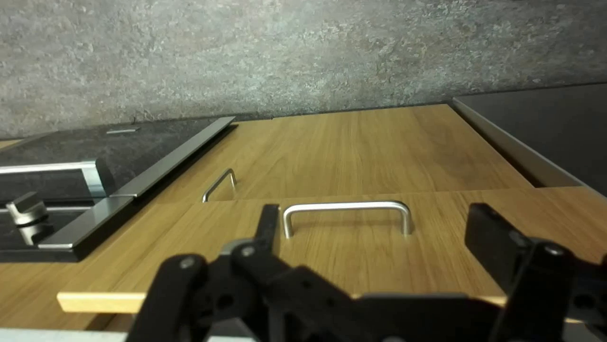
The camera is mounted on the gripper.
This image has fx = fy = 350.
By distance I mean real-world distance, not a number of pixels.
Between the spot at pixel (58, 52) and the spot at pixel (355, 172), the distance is one hundred eight centimetres.
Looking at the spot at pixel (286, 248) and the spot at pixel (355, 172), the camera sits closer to the spot at pixel (286, 248).
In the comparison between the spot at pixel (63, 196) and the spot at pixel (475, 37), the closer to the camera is the spot at pixel (63, 196).
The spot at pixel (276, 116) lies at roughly one hundred six centimetres from the camera.
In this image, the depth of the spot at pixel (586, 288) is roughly eleven centimetres.
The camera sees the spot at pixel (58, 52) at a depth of one hundred nine centimetres.
